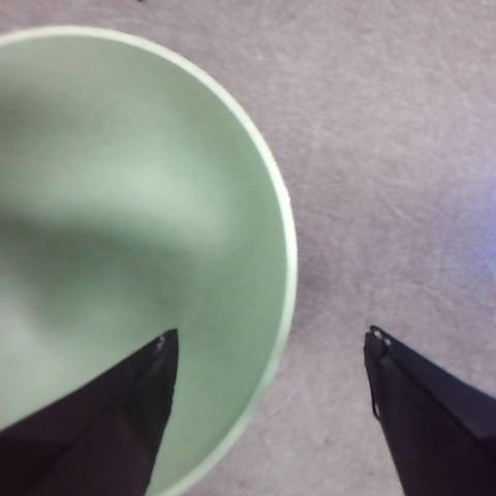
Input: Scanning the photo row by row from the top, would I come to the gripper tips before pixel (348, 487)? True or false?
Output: True.
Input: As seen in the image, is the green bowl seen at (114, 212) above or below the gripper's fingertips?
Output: In the image, the green bowl seen at (114, 212) is above the gripper's fingertips.
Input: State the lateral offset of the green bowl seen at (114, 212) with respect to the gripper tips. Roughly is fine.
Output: For the fingers to line up with the green bowl seen at (114, 212), the hand should shift 8 centimetres left.
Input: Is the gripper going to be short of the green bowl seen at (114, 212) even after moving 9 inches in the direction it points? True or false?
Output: false
